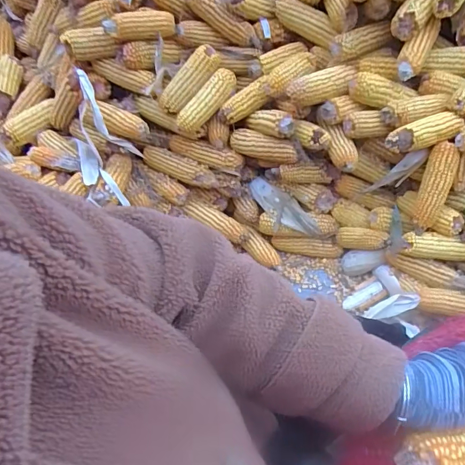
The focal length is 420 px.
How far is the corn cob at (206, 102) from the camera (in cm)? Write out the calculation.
Opposite edges: (233, 72), (180, 132)
Actual size ~ 15.3 cm
Size in pixels = sqrt((233 - 180)**2 + (132 - 72)**2) = 80 px
Distance = focal length * actual size / size in pixels = 420 * 15.3 / 80 = 80.3 cm
